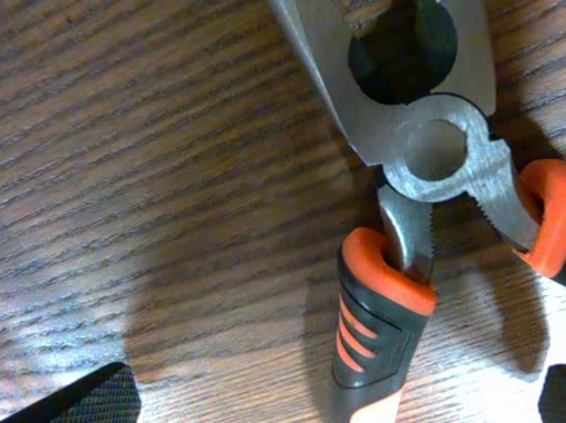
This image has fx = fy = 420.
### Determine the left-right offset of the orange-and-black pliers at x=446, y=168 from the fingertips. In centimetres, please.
Right by 1.6 cm.

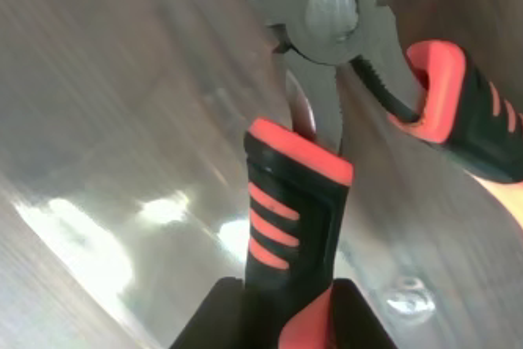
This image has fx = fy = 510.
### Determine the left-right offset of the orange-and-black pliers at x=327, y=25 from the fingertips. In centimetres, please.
Right by 0.7 cm.

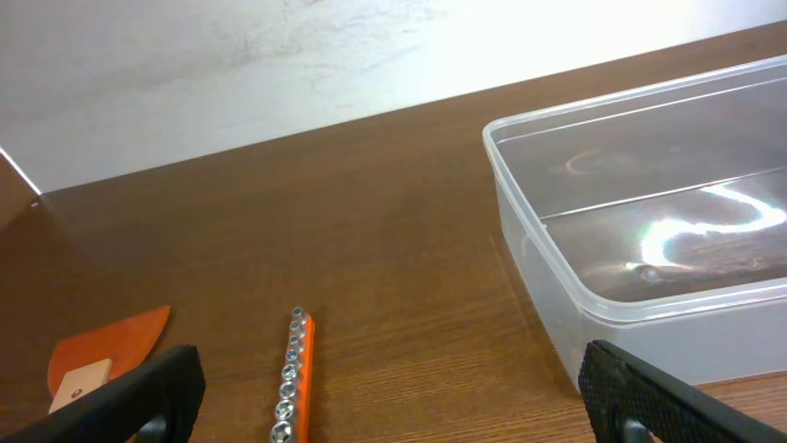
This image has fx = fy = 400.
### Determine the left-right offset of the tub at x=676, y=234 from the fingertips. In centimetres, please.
Right by 22.0 cm.

